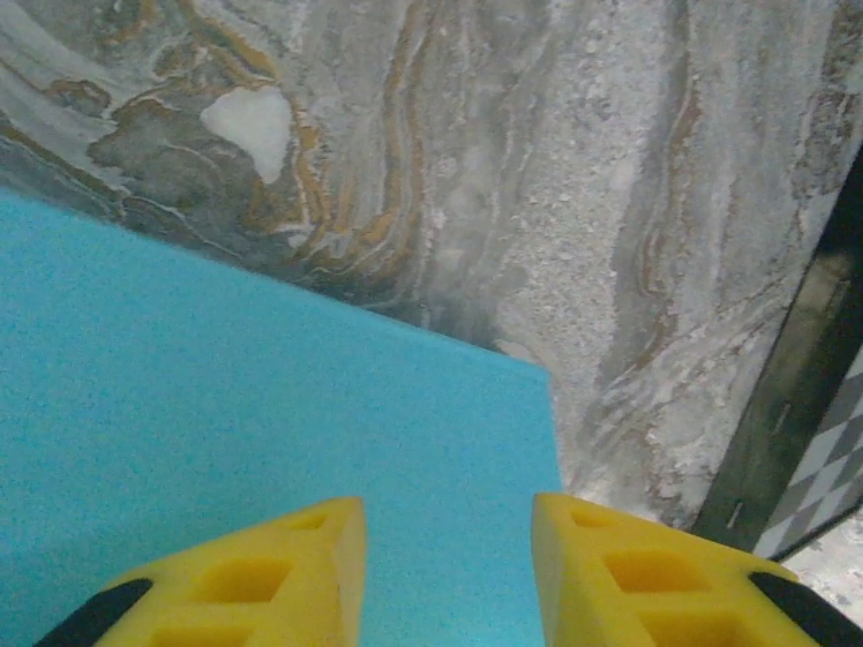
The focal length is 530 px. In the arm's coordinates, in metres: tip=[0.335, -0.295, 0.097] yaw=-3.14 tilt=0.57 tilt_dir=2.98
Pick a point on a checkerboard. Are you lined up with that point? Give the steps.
Checkerboard: pixel (825, 488)
Where the gripper would land: (297, 328)
Error right in the image ≈ 0.334 m
Error up in the image ≈ -0.215 m
Image right, in the arm's axes = (cos(yaw), sin(yaw)) = (cos(-3.14), sin(-3.14)) = (-1.000, -0.002)
Image up, in the arm's axes = (-sin(yaw), cos(yaw)) = (0.002, -1.000)
Move = error right · image right + error up · image up = 0.334 · (-1.000, -0.002) + (-0.215) · (0.002, -1.000) = (-0.334, 0.214) m
New position = tip + move = (0.335, -0.295) + (-0.334, 0.214) = (0.001, -0.081) m
Distance to move = √((-0.334)² + 0.214²) = 0.397 m
Lined up (within 0.02 m)? 0.397 ≥ 0.02, so no
